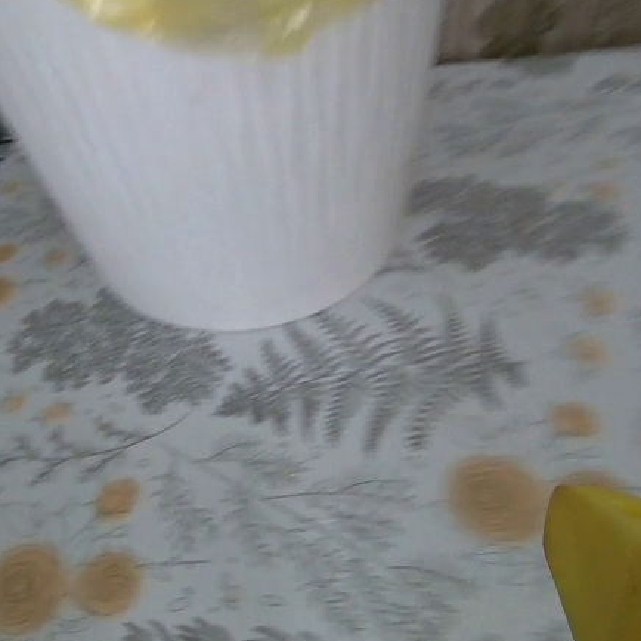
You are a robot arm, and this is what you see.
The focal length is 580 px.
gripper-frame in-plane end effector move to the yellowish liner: Left 7mm; up 80mm
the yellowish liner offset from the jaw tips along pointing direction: 127mm
